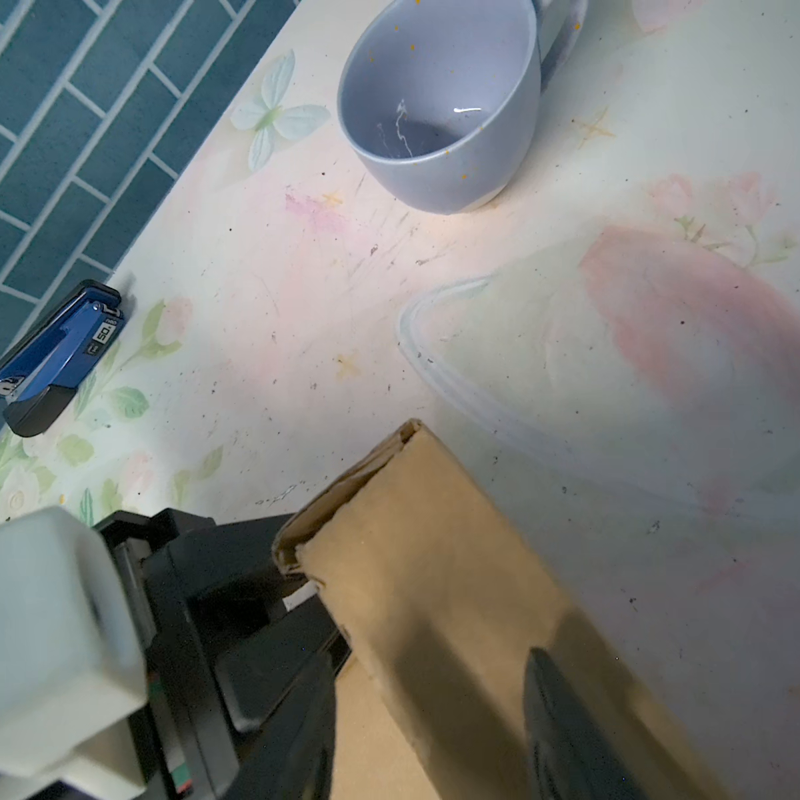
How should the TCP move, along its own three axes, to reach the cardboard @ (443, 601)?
0.2 in to the right, 0.0 in up, 0.7 in forward
